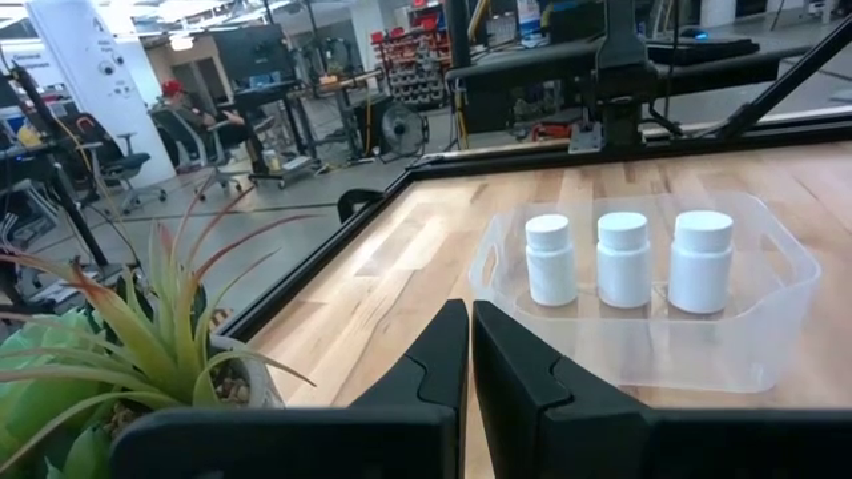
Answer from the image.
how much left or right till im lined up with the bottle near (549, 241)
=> Should be 8.6 centimeters right.
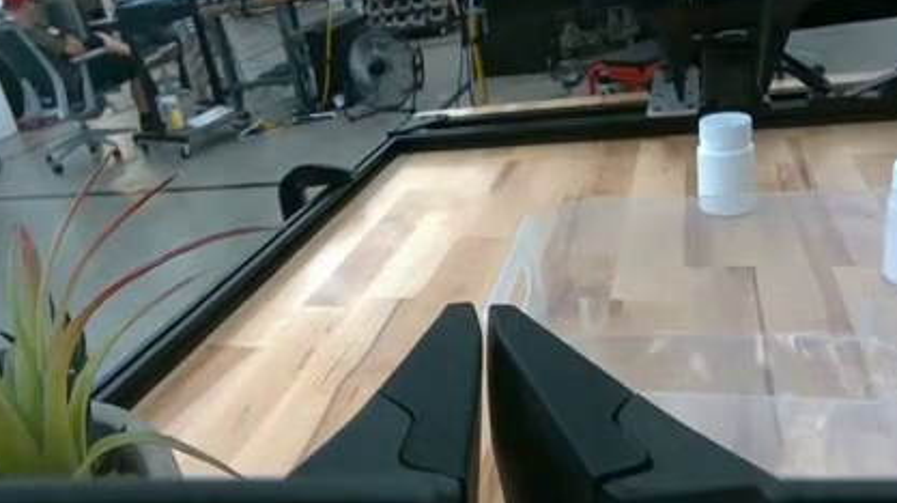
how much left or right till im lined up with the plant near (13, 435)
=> Should be 9.5 centimeters left.
